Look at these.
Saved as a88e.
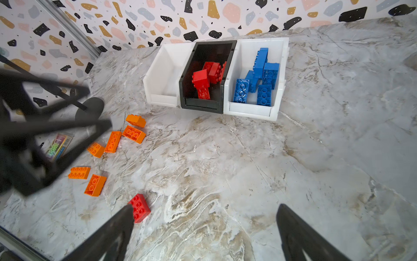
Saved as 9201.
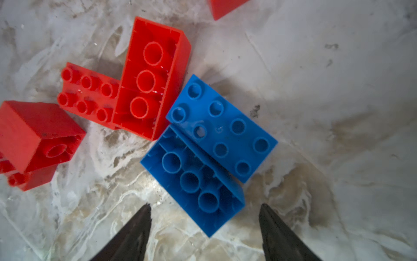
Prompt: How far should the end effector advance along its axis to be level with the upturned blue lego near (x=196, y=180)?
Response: 0.012 m.

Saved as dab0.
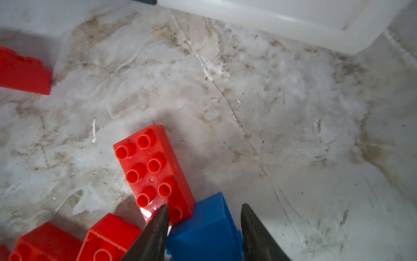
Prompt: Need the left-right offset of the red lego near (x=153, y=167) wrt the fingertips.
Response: Left 0.034 m.

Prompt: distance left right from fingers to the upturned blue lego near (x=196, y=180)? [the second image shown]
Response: Left 0.005 m.

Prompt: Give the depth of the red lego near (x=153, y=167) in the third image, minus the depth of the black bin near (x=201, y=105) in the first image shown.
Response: -0.281 m.

